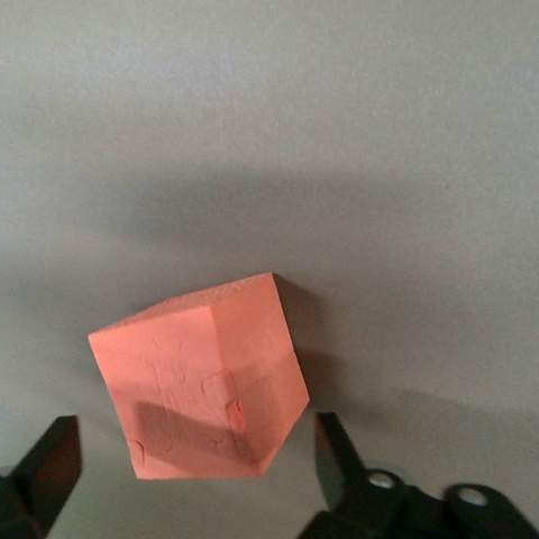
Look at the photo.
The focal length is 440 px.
Report the horizontal and vertical correction that brings the gripper in line with the orange block at (x=202, y=378). Tell me briefly. Answer: 0.3 cm right and 2.8 cm up.
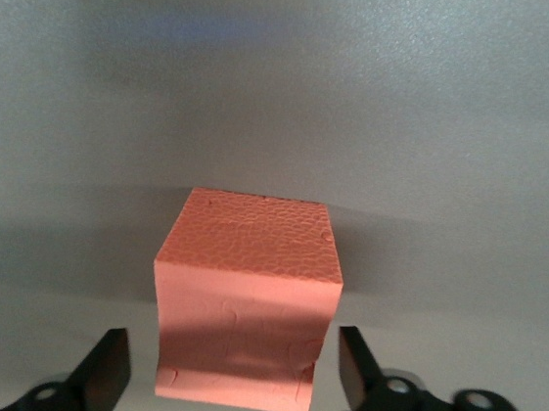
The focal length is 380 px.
Report the horizontal and vertical correction that brings the gripper in line with the small matte orange foam block at (x=245, y=301). Tell me briefly. Answer: 0.6 cm right and 3.0 cm up.
